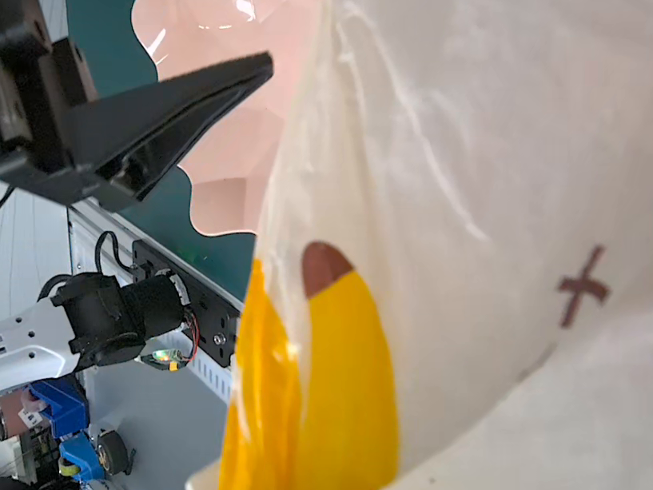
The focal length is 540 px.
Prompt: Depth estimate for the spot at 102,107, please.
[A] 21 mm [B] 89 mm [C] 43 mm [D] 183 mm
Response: D

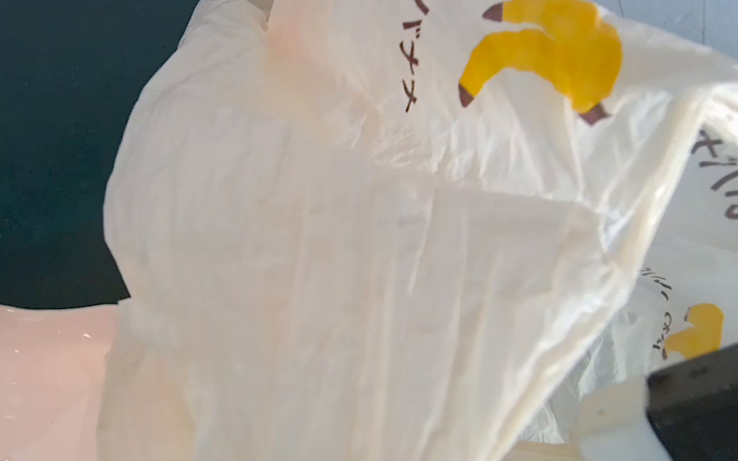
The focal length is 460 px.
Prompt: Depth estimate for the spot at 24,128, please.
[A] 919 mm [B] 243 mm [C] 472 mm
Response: B

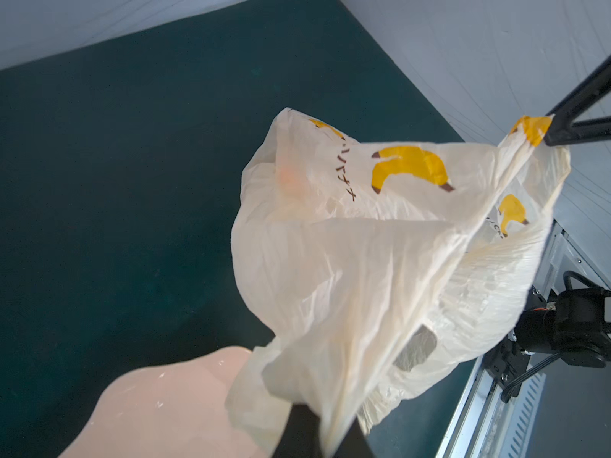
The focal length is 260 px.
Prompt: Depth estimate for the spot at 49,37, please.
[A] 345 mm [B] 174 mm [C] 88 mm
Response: A

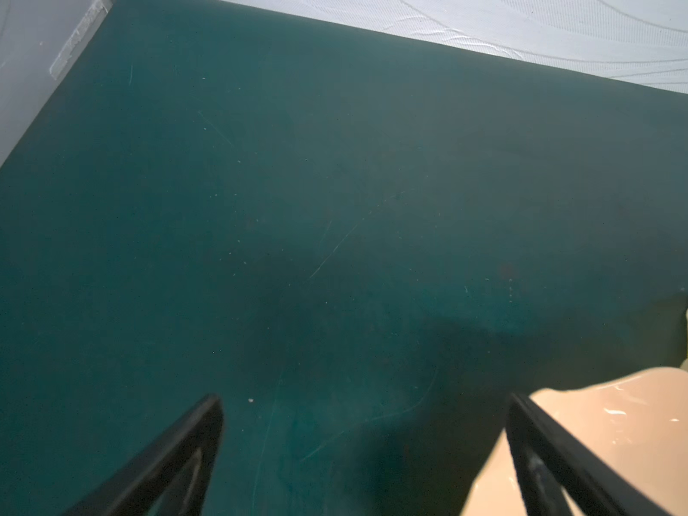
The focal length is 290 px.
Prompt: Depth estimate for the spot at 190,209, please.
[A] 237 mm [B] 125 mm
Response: A

